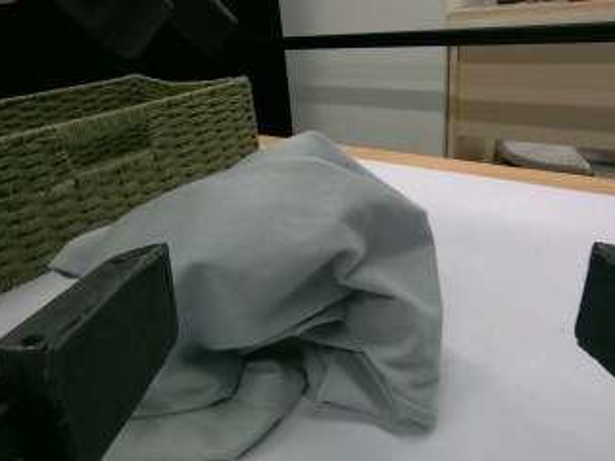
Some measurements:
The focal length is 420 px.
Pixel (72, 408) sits 0.060m from the camera.
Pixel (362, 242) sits 0.200m from the camera.
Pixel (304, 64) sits 1.758m from the camera.
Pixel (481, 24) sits 1.299m from the camera.
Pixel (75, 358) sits 0.061m from the camera.
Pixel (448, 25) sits 1.354m from the camera.
